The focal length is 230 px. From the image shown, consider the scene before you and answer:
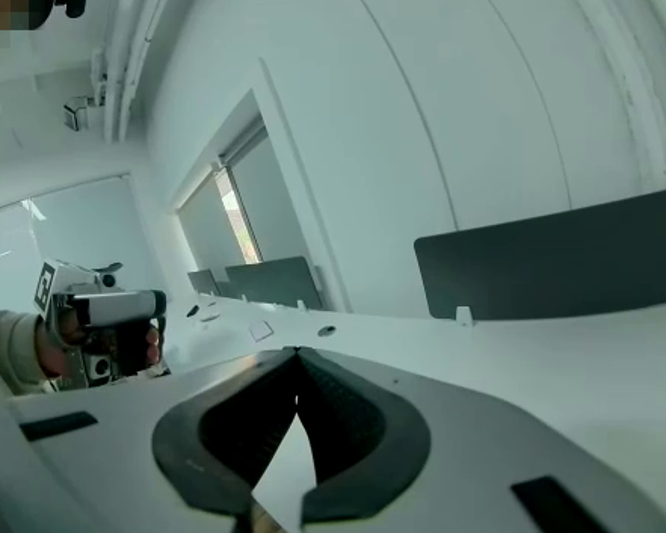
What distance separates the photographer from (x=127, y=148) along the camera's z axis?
1710mm

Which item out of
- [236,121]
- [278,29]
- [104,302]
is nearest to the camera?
[104,302]

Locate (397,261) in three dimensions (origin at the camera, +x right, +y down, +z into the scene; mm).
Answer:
(215, -13, 755)

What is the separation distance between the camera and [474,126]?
471mm

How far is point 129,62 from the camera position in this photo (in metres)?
0.912

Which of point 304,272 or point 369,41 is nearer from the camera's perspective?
point 369,41

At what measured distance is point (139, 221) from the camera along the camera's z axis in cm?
190.7

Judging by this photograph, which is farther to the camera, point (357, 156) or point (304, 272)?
point (304, 272)

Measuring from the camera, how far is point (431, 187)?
602mm

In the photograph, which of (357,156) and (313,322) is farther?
(313,322)

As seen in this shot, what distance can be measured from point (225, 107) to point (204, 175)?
2.635 feet

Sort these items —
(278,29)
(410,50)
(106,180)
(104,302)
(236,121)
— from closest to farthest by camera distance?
(104,302)
(410,50)
(278,29)
(236,121)
(106,180)

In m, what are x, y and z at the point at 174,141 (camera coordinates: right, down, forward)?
(-1.299, -1.024, 1.418)

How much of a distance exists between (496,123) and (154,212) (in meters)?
2.865

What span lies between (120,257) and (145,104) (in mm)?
1756

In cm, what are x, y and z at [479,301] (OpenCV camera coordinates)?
(36.2, 9.2, 53.1)

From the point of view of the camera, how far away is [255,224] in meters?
1.447

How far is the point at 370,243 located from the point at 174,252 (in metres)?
2.369

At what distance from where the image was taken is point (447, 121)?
0.501 meters

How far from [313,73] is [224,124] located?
660 mm

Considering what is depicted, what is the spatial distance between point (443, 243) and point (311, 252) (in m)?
0.537

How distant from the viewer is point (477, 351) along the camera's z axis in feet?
1.566

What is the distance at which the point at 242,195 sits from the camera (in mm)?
1427
